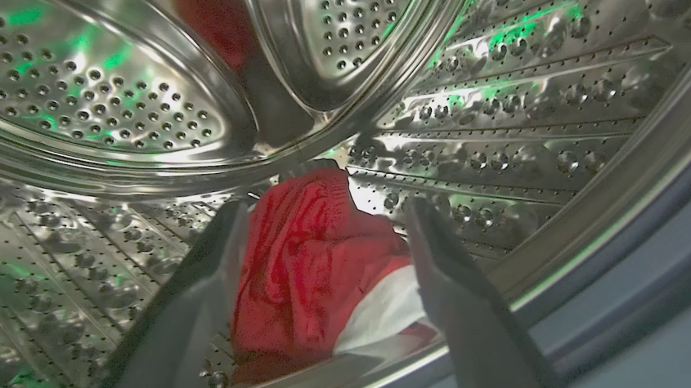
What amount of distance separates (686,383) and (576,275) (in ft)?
0.15

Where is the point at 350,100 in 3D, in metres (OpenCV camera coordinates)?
(0.004, -0.098, 0.424)

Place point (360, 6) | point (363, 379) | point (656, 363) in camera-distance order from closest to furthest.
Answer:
point (656, 363) → point (363, 379) → point (360, 6)

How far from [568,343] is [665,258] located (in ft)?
0.15

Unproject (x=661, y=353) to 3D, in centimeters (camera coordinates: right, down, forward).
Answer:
(10.2, 5.2, 13.0)

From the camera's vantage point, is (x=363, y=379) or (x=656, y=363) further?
(x=363, y=379)

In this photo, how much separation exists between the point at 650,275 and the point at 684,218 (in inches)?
0.86

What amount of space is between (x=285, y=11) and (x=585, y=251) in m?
0.31

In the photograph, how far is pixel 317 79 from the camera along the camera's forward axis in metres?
0.41

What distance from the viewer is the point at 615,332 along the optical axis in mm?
143

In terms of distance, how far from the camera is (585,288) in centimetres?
15.3

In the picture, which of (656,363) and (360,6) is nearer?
(656,363)

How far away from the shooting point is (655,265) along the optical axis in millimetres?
137

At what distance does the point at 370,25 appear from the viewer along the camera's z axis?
15.17 inches

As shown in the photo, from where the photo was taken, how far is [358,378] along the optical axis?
0.617 ft

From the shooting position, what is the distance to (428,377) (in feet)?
0.60

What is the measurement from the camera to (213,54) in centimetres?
36.7
